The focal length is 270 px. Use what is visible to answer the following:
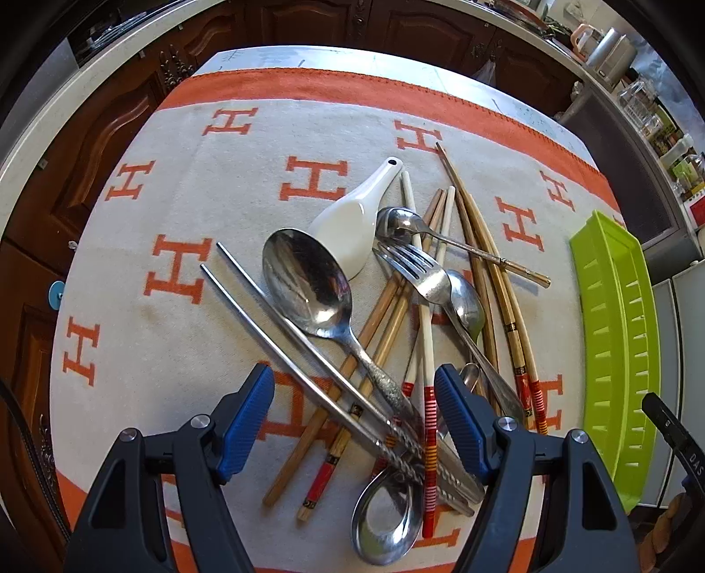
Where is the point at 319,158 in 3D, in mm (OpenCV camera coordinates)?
(-24, -106, 186)

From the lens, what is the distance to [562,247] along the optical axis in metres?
0.20

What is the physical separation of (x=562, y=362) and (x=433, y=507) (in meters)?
0.15

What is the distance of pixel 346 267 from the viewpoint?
0.508 ft

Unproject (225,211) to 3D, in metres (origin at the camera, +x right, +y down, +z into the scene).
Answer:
(-0.086, -0.060, 0.165)

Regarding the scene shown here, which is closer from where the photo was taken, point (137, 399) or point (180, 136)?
point (137, 399)

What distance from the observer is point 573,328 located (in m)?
0.17

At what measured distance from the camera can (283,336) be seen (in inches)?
5.79

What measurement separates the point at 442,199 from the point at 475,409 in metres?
0.15

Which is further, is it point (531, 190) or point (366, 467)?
point (531, 190)

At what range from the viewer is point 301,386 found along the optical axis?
0.14m

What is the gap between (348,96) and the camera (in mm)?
217

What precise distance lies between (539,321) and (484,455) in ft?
0.50

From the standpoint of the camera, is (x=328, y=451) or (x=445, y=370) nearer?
(x=445, y=370)

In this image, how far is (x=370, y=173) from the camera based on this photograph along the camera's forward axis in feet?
0.61

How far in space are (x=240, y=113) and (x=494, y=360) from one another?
11.55 inches

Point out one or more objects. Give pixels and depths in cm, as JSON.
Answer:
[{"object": "orange-and-cream H-patterned cloth", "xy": [185, 221], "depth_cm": 15.9}]

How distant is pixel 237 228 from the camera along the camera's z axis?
162mm
